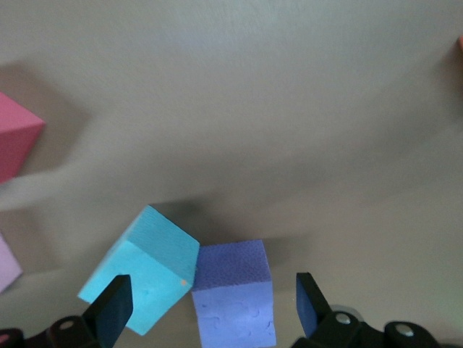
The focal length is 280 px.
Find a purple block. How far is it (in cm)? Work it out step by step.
Position in the image: (232, 290)
Opposite edges: (193, 299), (272, 292)
Size in pixels = √((272 − 193)² + (299 − 292)²) = 79 px
True size ≈ 5.6 cm
Depth = focal length × true size ÷ size in pixels = 280 × 5.6 ÷ 79 = 19.8 cm
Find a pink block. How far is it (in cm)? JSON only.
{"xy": [22, 127], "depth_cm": 19.6}
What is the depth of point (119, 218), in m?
0.242
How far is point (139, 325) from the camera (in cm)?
20.3
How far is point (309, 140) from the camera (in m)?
0.226
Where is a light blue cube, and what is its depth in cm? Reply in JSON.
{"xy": [153, 251], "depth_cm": 19.4}
